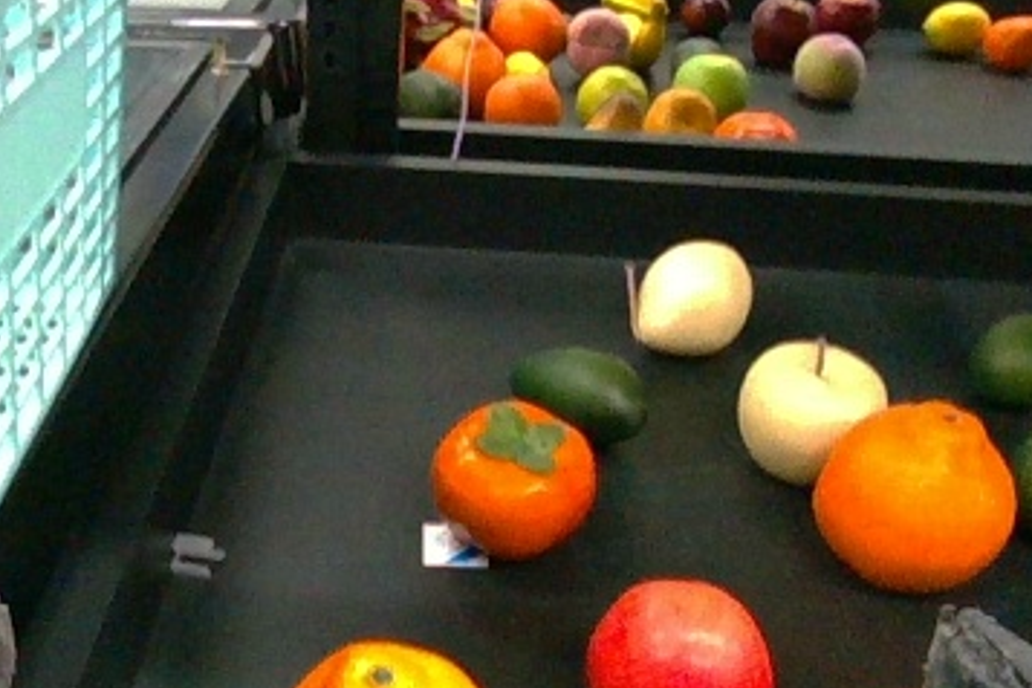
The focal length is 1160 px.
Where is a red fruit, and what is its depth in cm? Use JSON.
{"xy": [683, 672], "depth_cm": 49.0}
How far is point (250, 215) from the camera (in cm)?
84.9
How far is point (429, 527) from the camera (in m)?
0.671
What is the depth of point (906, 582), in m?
0.604
